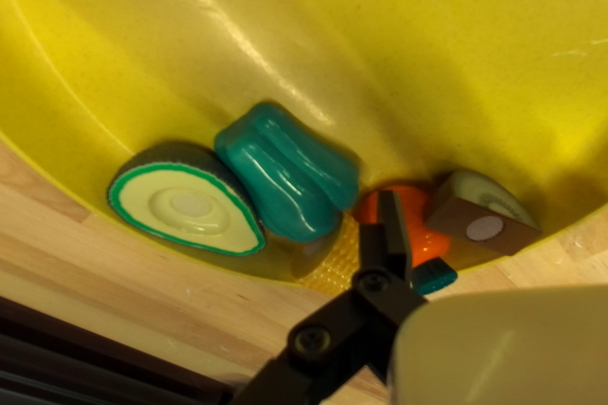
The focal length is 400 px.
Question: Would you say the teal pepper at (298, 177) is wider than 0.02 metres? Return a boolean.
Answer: True

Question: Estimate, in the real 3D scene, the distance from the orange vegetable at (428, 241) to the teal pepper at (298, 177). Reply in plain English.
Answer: The straight-line distance between the orange vegetable at (428, 241) and the teal pepper at (298, 177) is 0.061 metres.

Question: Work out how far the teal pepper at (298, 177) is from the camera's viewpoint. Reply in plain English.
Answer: The camera is separated from the teal pepper at (298, 177) by 0.155 metres.

